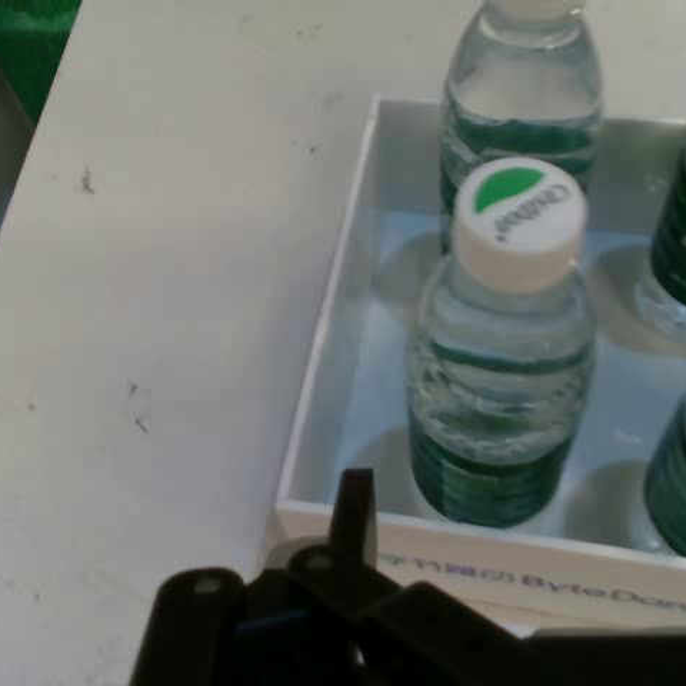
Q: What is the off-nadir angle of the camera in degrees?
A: Approximately 31 deg
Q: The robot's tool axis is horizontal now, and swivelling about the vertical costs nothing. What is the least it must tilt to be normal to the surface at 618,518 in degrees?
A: Approximately 89 deg
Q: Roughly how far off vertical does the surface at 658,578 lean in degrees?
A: Approximately 1 deg
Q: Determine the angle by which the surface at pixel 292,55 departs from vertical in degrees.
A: Approximately 90 deg
